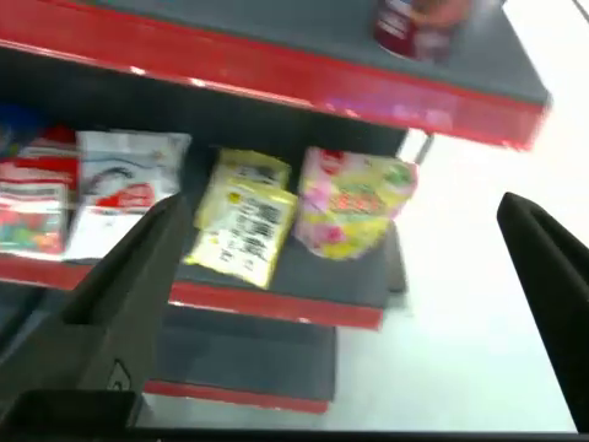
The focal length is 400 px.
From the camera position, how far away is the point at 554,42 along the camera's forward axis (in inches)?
93.53

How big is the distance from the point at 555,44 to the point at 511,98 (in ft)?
8.700

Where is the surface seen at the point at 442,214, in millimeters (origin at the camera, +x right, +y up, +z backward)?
(546, 22, -1459)

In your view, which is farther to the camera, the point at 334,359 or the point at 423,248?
the point at 423,248

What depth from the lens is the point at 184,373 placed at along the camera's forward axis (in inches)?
37.12

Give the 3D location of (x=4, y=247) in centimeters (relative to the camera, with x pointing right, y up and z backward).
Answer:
(-42.9, -3.9, -61.8)

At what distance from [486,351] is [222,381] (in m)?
0.792

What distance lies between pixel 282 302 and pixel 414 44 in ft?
1.495

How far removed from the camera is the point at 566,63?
7.484ft

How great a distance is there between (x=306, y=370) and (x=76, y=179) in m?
0.662

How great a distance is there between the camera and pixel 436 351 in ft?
3.826

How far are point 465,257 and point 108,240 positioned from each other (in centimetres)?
115.8

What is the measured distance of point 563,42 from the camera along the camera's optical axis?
240.9cm

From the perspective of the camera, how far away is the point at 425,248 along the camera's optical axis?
1361mm

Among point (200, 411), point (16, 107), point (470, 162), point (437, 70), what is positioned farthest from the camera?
point (470, 162)

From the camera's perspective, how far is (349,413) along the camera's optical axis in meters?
1.025

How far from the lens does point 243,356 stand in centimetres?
98.4

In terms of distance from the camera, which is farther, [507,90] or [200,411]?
[200,411]

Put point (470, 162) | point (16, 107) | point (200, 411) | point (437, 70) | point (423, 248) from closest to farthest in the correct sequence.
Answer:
1. point (437, 70)
2. point (16, 107)
3. point (200, 411)
4. point (423, 248)
5. point (470, 162)

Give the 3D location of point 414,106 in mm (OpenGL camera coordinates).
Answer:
(97, 92, -320)

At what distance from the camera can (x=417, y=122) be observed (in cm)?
32.8

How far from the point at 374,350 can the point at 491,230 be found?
691mm

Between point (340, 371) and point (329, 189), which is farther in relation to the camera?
point (340, 371)
